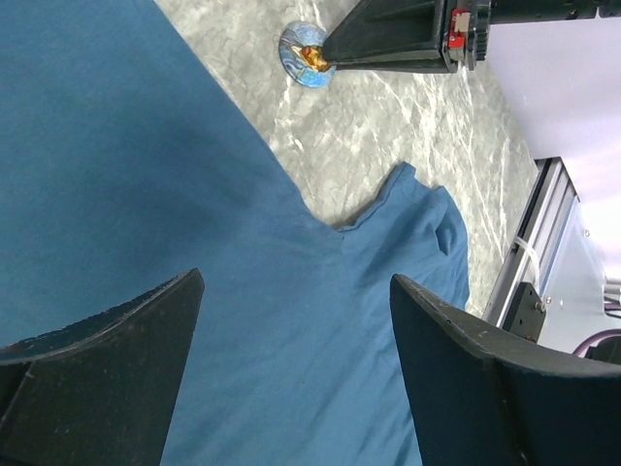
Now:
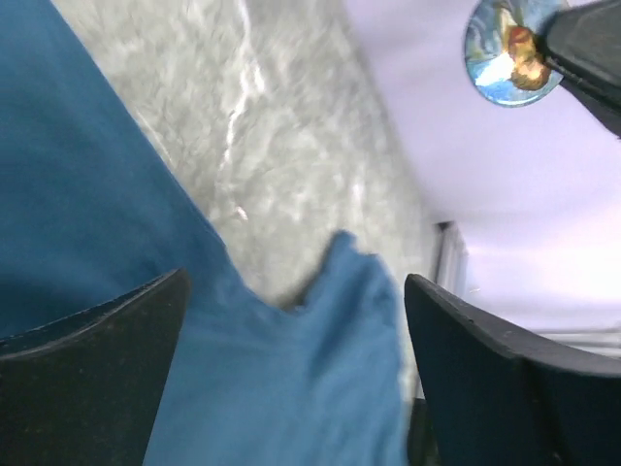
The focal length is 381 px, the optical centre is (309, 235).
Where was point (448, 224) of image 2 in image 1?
[550, 161]
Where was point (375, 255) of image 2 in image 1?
[439, 188]
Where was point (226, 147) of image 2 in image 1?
[285, 87]
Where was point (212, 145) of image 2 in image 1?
[273, 86]
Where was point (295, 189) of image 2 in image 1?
[355, 123]
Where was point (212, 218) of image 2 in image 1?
[271, 149]
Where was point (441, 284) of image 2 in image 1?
[530, 224]
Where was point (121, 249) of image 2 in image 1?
[198, 170]
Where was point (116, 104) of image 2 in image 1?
[192, 59]
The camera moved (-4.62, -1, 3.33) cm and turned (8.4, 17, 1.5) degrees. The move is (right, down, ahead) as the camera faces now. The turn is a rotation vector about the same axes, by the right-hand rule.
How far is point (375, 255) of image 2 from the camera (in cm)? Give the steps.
Same point in image 1: (439, 188)
Lens distortion: small
Without the rotation = (439, 188) rotated by (-8.4, -17, -1.5) degrees = (320, 244)
Parallax in x = 320 - 375 = -55 px
Pixels from centre = 320 - 309 = 11 px
Depth = (focal length * move right - pixels from centre * move ahead) / parallax = (381 * (-4.62) - 11 * 3.33) / (-55) = (-1760.22 - 36.63) / (-55) = -1796.85 / (-55) = 32.7 cm
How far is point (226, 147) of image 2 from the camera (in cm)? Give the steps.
Same point in image 1: (285, 87)
Lens distortion: small
Without the rotation = (285, 87) rotated by (-8.4, -17, -1.5) degrees = (166, 143)
Parallax in x = 166 - 226 = -60 px
Pixels from centre = 166 - 309 = -143 px
Depth = (focal length * move right - pixels from centre * move ahead) / parallax = (381 * (-4.62) - (-143) * 3.33) / (-60) = (-1760.22 - (-476.19)) / (-60) = -1284.03 / (-60) = 21.4 cm
